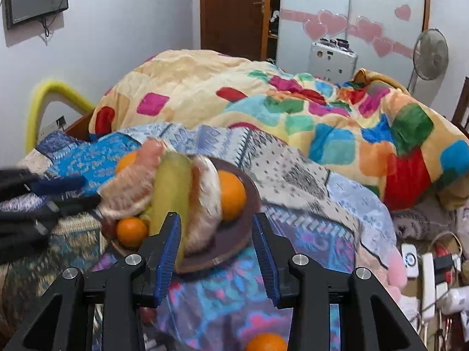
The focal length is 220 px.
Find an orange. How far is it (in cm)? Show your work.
Pixel: (233, 193)
Edge pixels: (231, 173), (235, 218)
Span in pixels = √((235 - 231)² + (218 - 173)²) = 45 px
Actual span ≈ 5.2 cm
Distance = focal length × actual span / span in pixels = 220 × 5.2 / 45 = 25.4 cm
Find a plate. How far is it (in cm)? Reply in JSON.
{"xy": [231, 237], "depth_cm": 22.3}
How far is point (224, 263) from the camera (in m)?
0.212
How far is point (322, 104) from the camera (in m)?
0.713
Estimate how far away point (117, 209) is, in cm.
22.1
